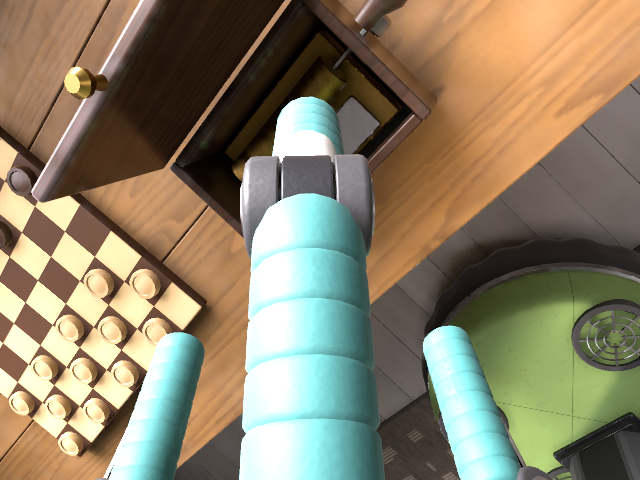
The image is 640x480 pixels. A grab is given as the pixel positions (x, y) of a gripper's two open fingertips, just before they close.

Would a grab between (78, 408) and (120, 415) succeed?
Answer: Yes

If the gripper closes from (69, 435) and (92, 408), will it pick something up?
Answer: No

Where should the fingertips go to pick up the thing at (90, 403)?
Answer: [[80, 393], [115, 424]]

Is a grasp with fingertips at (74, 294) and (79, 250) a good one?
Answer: No

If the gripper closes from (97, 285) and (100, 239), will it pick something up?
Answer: No

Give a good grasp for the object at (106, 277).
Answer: [[85, 260], [117, 302]]

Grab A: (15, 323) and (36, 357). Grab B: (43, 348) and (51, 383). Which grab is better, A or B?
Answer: B

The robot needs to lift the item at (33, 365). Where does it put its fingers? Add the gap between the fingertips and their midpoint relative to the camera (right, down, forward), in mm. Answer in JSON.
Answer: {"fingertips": [[30, 348], [62, 383]], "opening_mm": 52, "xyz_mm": [-306, 141, 569]}

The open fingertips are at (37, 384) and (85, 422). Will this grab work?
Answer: Yes

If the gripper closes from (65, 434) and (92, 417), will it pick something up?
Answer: No

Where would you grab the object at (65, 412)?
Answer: [[44, 389], [75, 420]]

